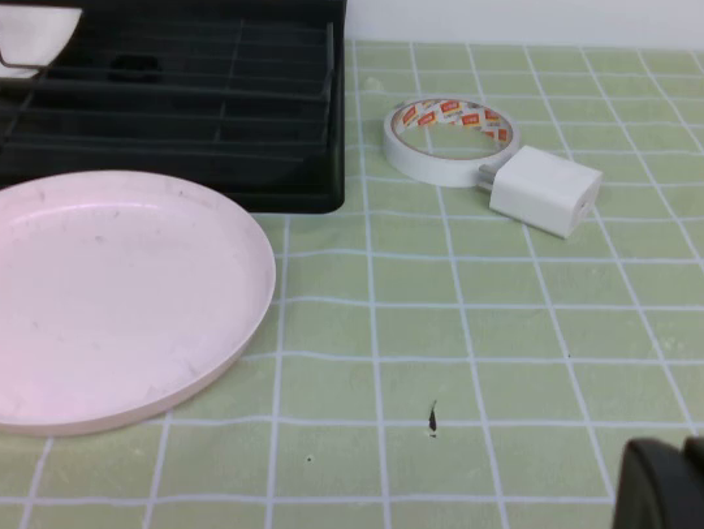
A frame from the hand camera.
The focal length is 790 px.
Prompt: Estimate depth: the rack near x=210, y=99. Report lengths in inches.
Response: Somewhere near 20.2 inches.

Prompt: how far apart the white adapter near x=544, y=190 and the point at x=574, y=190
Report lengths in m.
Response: That's roughly 0.017 metres.

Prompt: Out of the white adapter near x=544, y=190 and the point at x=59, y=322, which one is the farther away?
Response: The white adapter near x=544, y=190, I'd say.

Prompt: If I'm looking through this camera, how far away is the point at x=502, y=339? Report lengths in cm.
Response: Estimated at 40.0 centimetres.

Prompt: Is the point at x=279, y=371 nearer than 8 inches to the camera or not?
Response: No.

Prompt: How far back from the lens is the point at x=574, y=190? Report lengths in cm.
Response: I'd estimate 45.8 centimetres.

